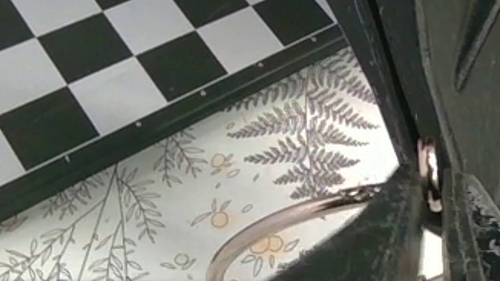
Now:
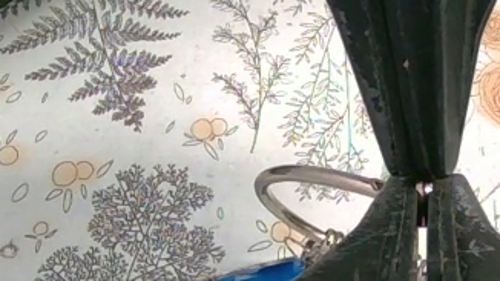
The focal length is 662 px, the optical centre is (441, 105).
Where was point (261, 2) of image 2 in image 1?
hidden
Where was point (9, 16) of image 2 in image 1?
[242, 109]
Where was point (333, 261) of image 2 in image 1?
on the gripper
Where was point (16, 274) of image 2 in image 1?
out of view
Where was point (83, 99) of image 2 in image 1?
[285, 184]
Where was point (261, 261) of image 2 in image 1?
out of view
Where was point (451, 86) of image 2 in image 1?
moved
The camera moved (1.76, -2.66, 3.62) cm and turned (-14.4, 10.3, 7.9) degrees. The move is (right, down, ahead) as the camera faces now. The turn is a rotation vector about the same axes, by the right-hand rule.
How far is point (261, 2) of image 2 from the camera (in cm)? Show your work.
Match in image 1: hidden, so can't triangulate
Estimated depth ≈ 34.4 cm
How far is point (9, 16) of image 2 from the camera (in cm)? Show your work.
Match in image 1: (242, 109)
Lens distortion: too large to triangulate
Estimated depth ≈ 30.2 cm
